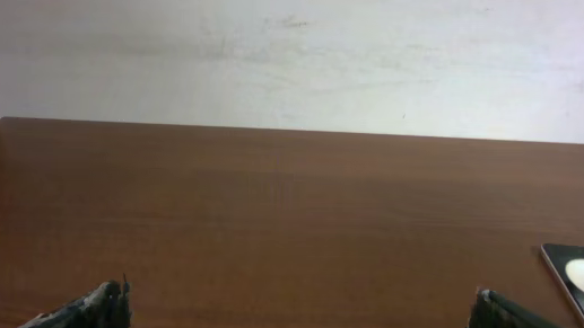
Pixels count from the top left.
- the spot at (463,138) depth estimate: 62 cm
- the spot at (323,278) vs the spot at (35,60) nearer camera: the spot at (323,278)
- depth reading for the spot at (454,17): 53 cm
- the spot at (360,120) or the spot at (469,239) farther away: the spot at (360,120)
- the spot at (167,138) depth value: 60 cm
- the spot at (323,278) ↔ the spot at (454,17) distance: 43 cm
